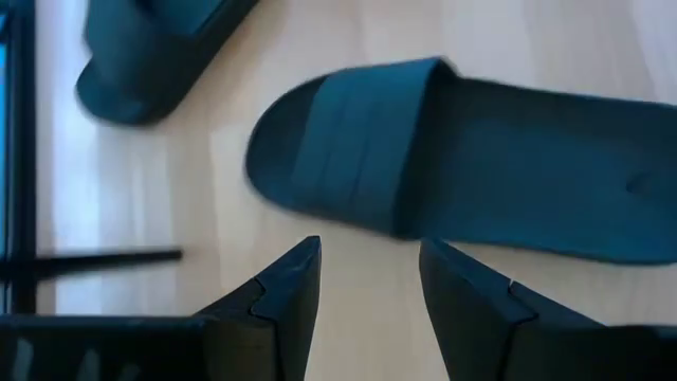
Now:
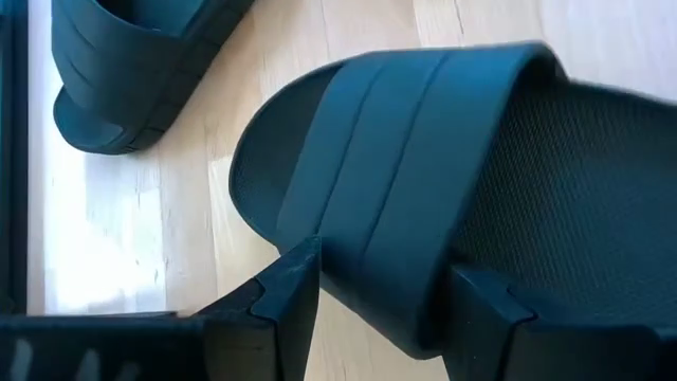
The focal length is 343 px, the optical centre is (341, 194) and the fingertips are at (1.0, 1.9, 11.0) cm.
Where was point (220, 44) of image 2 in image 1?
[221, 43]
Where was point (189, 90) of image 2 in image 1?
[195, 77]
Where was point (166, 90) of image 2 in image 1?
[179, 77]
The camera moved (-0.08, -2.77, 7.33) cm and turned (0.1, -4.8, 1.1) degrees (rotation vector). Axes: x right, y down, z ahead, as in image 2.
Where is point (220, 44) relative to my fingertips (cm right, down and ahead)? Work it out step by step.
In image 1: (221, 43)
Lens distortion: small
Corrected for the turn = (221, 43) rotated by (-0.1, 4.8, -1.1) degrees = (250, 50)
Shift in x = 250 - 220 = 30 px
Pixels from centre = 250 - 341 = -91 px
Depth = (focal length * move right - pixels from centre * move ahead) / shift = (343 * (-0.08) - (-91) * 7.33) / 30 = (-27.44 - (-667.03)) / 30 = 639.59 / 30 = 21.3 cm
Right of the camera = (x - centre x) * depth / focal length = (220 - 341) * 21.3 / 343 = -7.5 cm
Down from the camera = (y - centre y) * depth / focal length = (44 - 194) * 21.3 / 343 = -9.3 cm
From the fingertips = (right, down, depth) - fingertips = (-7.5, -9.3, 21.3) - (1.0, 1.9, 11.0) = (-8.5, -11.2, 10.3) cm
Between the fingers? no
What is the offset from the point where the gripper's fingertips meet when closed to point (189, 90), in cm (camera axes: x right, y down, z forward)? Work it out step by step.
In image 1: (195, 77)
Lens distortion: small
Corrected for the turn = (195, 77) rotated by (-0.1, 4.8, -1.1) degrees = (226, 84)
Shift in x = 226 - 189 = 37 px
Pixels from centre = 226 - 341 = -115 px
Depth = (focal length * move right - pixels from centre * move ahead) / shift = (343 * (-0.08) - (-115) * 7.33) / 37 = (-27.44 - (-842.95)) / 37 = 815.51 / 37 = 22.0 cm
Right of the camera = (x - centre x) * depth / focal length = (189 - 341) * 22.0 / 343 = -9.7 cm
Down from the camera = (y - centre y) * depth / focal length = (90 - 194) * 22.0 / 343 = -6.7 cm
From the fingertips = (right, down, depth) - fingertips = (-9.7, -6.7, 22.0) - (1.0, 1.9, 11.0) = (-10.7, -8.6, 11.0) cm
Between the fingers? no
